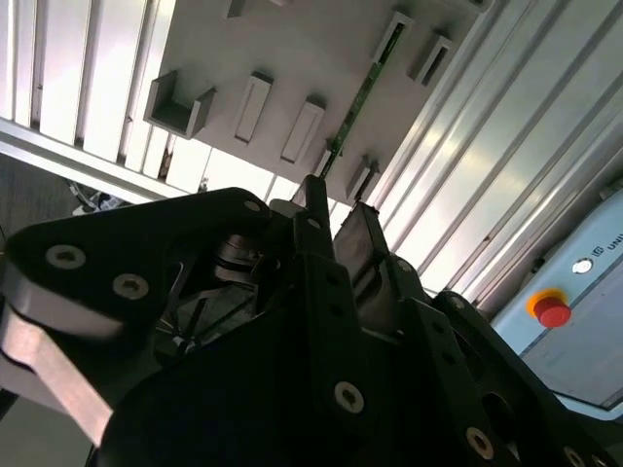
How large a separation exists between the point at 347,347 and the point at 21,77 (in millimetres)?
389

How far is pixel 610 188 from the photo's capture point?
330 millimetres

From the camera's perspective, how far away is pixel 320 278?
9.1cm

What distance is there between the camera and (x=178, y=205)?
3.88 inches

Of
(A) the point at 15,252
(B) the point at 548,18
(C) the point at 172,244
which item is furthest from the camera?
(B) the point at 548,18

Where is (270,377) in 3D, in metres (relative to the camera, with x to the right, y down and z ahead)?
(-0.007, 0.027, 0.071)

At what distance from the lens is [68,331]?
0.067 meters

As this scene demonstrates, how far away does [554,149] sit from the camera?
0.335m

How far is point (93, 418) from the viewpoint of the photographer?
0.209 feet

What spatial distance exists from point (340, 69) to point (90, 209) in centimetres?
126.9

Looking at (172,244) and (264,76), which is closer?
(172,244)

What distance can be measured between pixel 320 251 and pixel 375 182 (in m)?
0.235

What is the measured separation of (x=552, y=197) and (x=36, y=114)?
1.586 ft

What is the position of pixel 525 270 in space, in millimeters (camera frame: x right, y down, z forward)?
(225, 42, 401)

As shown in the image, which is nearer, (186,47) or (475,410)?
(475,410)

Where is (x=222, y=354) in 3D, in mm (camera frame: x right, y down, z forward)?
(-16, 23, 71)

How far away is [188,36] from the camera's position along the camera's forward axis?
11.69 inches

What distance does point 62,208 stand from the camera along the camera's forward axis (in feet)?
4.510

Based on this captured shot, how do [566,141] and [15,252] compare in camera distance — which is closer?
[15,252]

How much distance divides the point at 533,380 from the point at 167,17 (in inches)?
13.03

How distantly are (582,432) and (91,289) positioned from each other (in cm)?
10.9

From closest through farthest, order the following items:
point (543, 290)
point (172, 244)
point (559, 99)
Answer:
point (172, 244)
point (559, 99)
point (543, 290)

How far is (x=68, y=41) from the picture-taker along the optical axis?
31.0 cm
